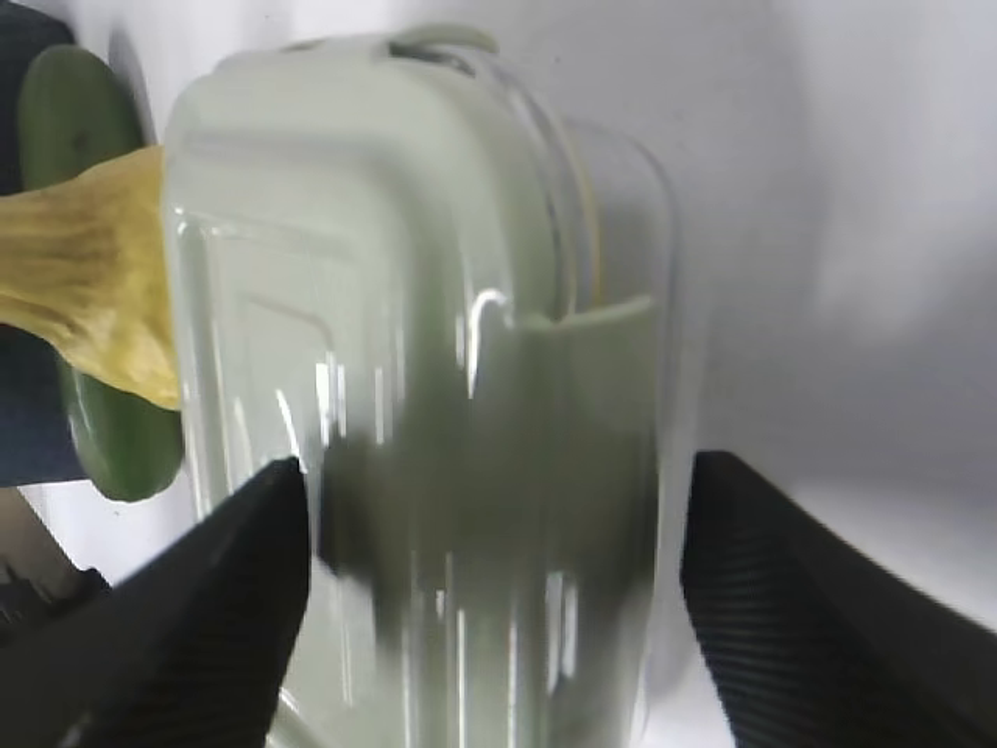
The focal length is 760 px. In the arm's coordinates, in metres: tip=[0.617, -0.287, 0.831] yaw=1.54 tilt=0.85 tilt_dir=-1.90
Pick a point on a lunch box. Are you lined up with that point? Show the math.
Lunch box: pixel (422, 404)
Going straight down, the gripper lands at: (494, 506)
Error right in the picture ≈ 0.007 m (measured in the arm's xy plane; from this camera angle, the point appears left of the landing spot)
Error up in the picture ≈ 0.022 m
Picture right, in the arm's axes = (cos(yaw), sin(yaw)) = (cos(1.54), sin(1.54)) = (0.031, 1.000)
Picture up, in the arm's axes = (-sin(yaw), cos(yaw)) = (-1.000, 0.031)
Move = error right * picture right + error up * picture up = 0.007 * (0.031, 1.000) + 0.022 * (-1.000, 0.031) = (-0.022, 0.008) m
New position = tip + move = (0.617, -0.287) + (-0.022, 0.008) = (0.595, -0.279) m
Distance to move = sqrt((-0.022)^2 + 0.008^2) = 0.023 m
Lined up (within 0.02 m)? 0.023 >= 0.02, so no
